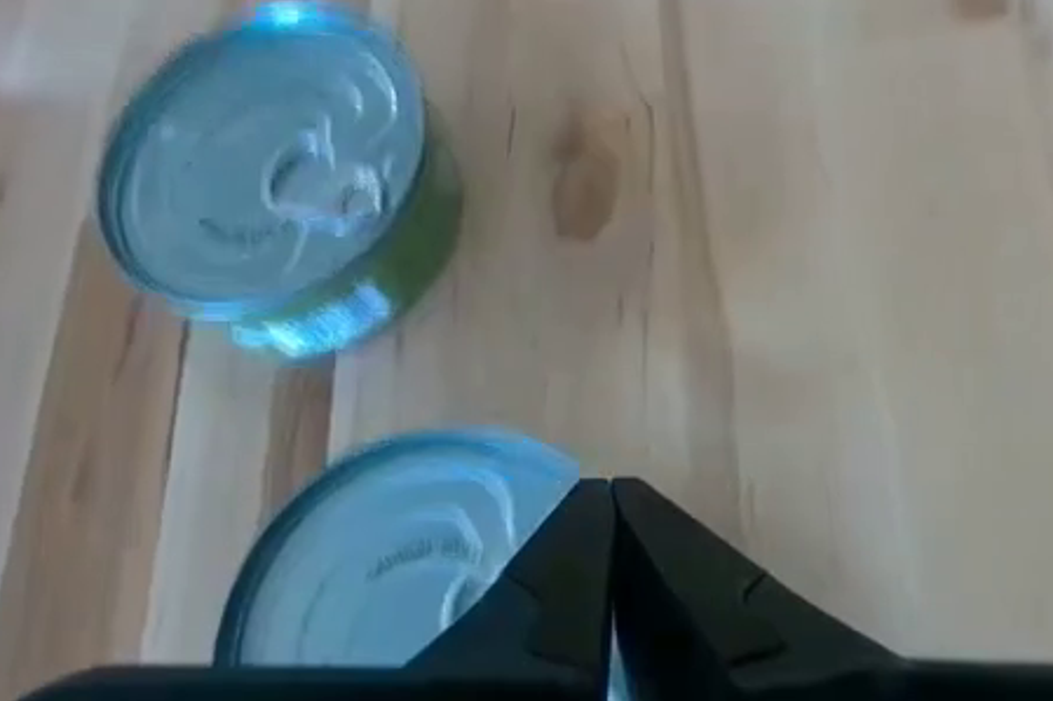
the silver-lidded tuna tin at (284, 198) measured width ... 3 inches
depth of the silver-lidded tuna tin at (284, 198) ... 7 inches
